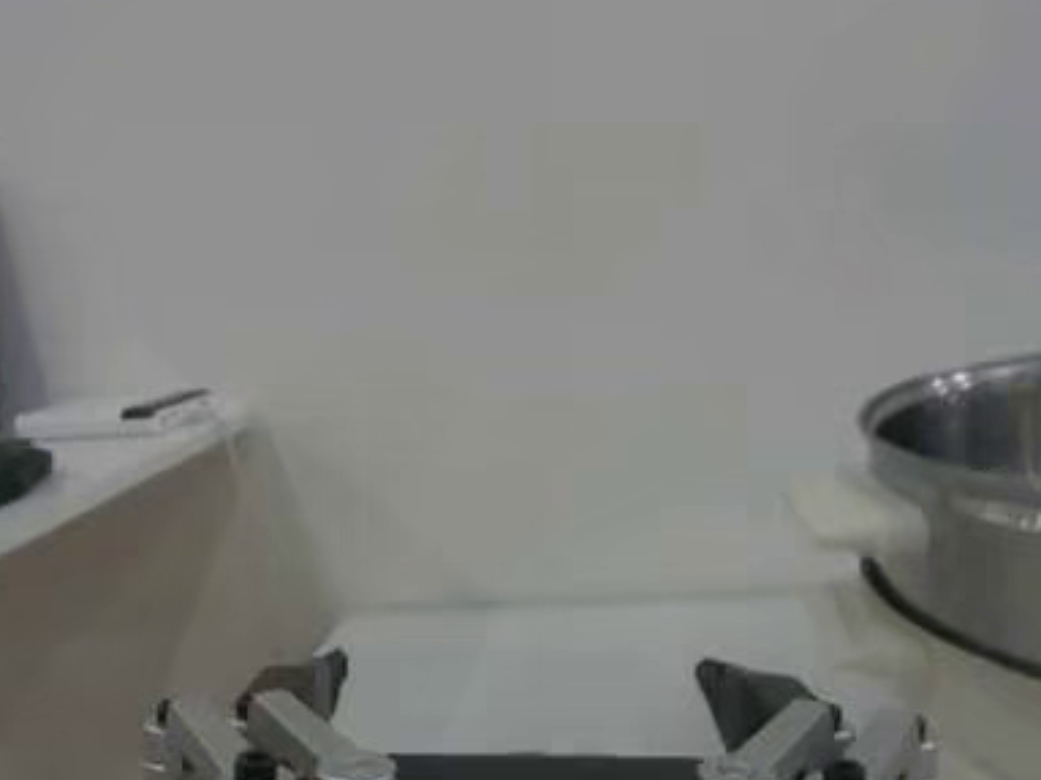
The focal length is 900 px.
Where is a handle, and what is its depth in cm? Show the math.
Position in the image: (857, 520)
Opposite edges: (795, 513), (922, 513)
Apparent span = 922 - 795 = 127 px
Real span ~ 5.3 cm
Depth = focal length * real span / apparent span = 900 * 5.3 / 127 = 37.6 cm
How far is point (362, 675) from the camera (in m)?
0.717
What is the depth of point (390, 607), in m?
0.833
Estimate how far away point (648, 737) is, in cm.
58.0
